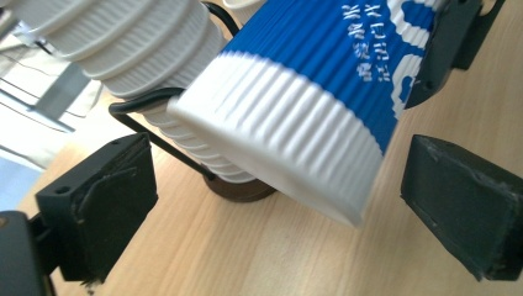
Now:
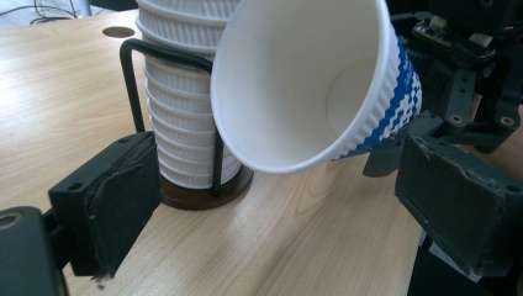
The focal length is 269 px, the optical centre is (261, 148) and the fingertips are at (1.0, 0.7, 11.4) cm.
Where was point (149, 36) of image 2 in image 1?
[124, 96]
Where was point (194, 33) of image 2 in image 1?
[150, 68]
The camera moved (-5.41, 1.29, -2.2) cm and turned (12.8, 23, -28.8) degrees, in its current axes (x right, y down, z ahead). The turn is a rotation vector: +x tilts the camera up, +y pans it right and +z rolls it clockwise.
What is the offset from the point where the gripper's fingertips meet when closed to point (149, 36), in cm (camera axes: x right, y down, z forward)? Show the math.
In image 1: (124, 96)
Lens distortion: small
With the camera's turn undone = (124, 96) rotated by (-12.8, -23, 28.8) degrees = (7, 42)
Parallax in x = 7 - 149 = -142 px
Pixels from centre = 7 - 261 = -254 px
Depth = (focal length · move right - pixels from centre · move ahead) / parallax = (269 · (-5.41) - (-254) · (-2.2)) / (-142) = (-1455.29 - 558.8) / (-142) = -2014.09 / (-142) = 14.2 cm
Right of the camera = (x - centre x) · depth / focal length = (149 - 261) · 14.2 / 269 = -5.9 cm
Down from the camera = (y - centre y) · depth / focal length = (36 - 148) · 14.2 / 269 = -5.9 cm
From the fingertips = (right, down, depth) - fingertips = (-5.9, -5.9, 14.2) - (1.0, 0.7, 11.4) = (-6.9, -6.6, 2.8) cm
If I closed now, would that point be between the fingertips? no
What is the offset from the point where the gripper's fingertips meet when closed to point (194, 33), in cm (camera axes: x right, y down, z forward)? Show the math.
In image 1: (150, 68)
Lens distortion: small
With the camera's turn undone = (150, 68) rotated by (-12.8, -23, 28.8) degrees = (63, 37)
Parallax in x = 63 - 194 = -131 px
Pixels from centre = 63 - 261 = -198 px
Depth = (focal length · move right - pixels from centre · move ahead) / parallax = (269 · (-5.41) - (-198) · (-2.2)) / (-131) = (-1455.29 - 435.6) / (-131) = -1890.89 / (-131) = 14.4 cm
Right of the camera = (x - centre x) · depth / focal length = (194 - 261) · 14.4 / 269 = -3.6 cm
Down from the camera = (y - centre y) · depth / focal length = (33 - 148) · 14.4 / 269 = -6.2 cm
From the fingertips = (right, down, depth) - fingertips = (-3.6, -6.2, 14.4) - (1.0, 0.7, 11.4) = (-4.6, -6.9, 3.0) cm
If I closed now, would that point be between the fingertips? no
